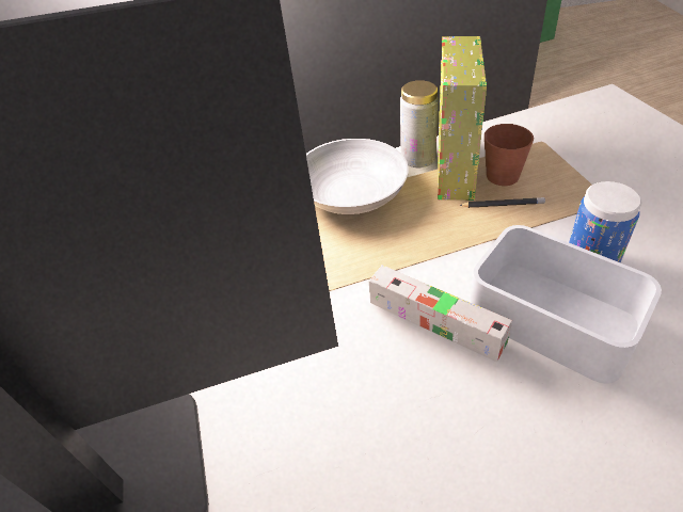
how far the surface at (580, 318) from the jar at (606, 220)
Measure in mm.

134 millimeters.

Camera distance of the box at (460, 116)? Measure in mm.

754 millimeters.

How far back from the lens is the jar at (606, 220)? Measure in mm.

634 millimeters.

Find the distance between the surface at (385, 460) and the camera. Measure in mm.

569 millimeters.

Along the viewing direction, how far away is the surface at (251, 389)? Measure in mm.

650 millimeters.

The bowl at (355, 175) is less than 500 millimeters from camera, true? (Y/N)

N.

What's the range from the camera to the surface at (511, 282)? Measure in mm.

725 millimeters.

